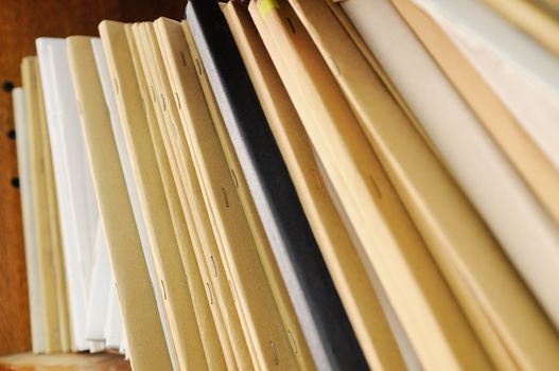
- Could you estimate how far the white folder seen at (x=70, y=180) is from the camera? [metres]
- 0.502 metres
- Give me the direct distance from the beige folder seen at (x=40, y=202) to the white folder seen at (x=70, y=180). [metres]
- 0.079 metres
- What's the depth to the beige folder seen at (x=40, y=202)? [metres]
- 0.558 metres
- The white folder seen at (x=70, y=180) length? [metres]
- 0.283 metres
